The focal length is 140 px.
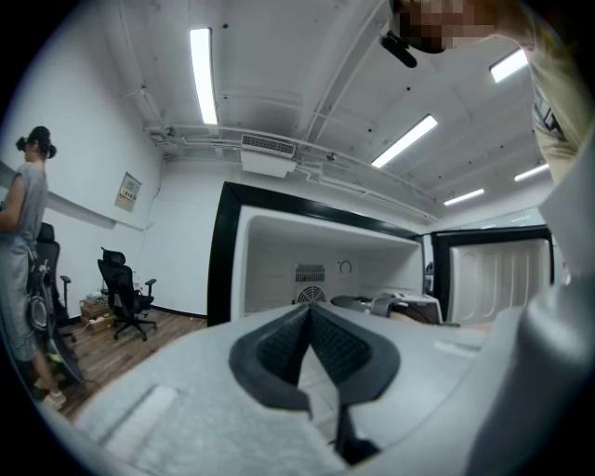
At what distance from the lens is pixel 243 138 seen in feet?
5.996

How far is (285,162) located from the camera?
2.240 m

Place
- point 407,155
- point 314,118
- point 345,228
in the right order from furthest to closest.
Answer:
1. point 407,155
2. point 314,118
3. point 345,228

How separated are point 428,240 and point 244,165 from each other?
2.788 metres

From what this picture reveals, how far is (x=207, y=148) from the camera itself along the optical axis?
7.696 ft

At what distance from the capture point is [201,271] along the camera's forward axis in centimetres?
213.0

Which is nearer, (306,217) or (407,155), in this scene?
(306,217)

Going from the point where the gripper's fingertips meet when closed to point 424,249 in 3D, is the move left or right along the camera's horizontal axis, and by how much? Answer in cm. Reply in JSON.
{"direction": "right", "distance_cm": 29.0}

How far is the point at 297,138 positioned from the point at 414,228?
4473 mm

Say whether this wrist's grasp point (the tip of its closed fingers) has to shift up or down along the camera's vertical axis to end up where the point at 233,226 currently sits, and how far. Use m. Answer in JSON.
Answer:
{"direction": "up", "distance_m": 0.063}

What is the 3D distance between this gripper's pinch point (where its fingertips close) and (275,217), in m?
0.087

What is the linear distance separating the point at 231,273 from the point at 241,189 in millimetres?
81

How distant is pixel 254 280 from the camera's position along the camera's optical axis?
0.305 meters

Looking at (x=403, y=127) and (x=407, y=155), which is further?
(x=407, y=155)

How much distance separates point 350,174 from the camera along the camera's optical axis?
295.6 cm

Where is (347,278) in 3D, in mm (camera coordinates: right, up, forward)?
(146, -130, 416)

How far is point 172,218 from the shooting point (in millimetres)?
2066

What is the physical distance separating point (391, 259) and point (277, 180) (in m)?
2.822

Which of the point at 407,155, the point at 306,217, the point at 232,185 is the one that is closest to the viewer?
the point at 232,185

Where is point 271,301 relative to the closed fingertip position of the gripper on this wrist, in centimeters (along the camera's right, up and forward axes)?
(-7.6, -10.0, 20.2)

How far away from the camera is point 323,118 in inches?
72.21

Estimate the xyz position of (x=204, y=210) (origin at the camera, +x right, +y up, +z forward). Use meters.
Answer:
(-1.761, 0.489, 2.275)

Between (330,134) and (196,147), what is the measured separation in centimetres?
261.9

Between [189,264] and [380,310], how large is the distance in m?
2.846

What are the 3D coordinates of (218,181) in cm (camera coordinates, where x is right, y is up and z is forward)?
(-159.3, 108.3, 241.3)

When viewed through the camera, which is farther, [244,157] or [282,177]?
[282,177]

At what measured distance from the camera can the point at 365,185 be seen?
304.8 centimetres
